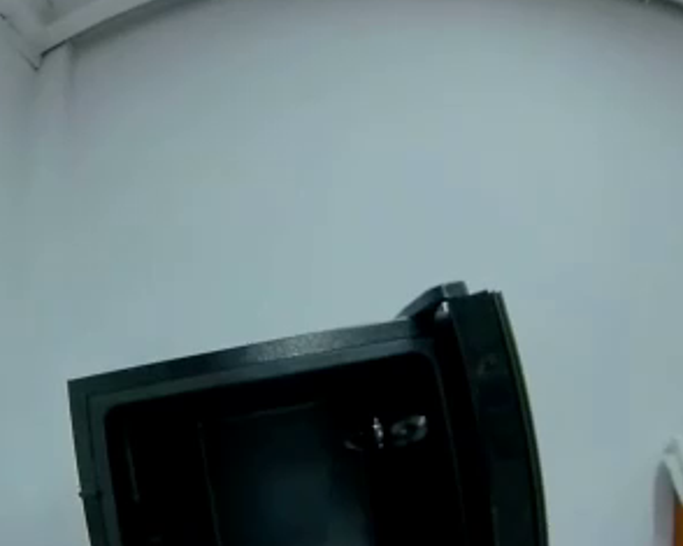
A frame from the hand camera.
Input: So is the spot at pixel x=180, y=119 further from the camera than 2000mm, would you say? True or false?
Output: False
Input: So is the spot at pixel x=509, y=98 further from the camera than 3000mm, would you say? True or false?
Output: False
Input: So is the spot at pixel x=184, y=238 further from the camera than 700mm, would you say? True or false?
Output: True
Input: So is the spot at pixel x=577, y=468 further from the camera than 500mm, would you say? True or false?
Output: True
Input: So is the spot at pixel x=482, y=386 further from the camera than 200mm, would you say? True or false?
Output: True
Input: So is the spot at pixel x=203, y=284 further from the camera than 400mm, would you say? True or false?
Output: True
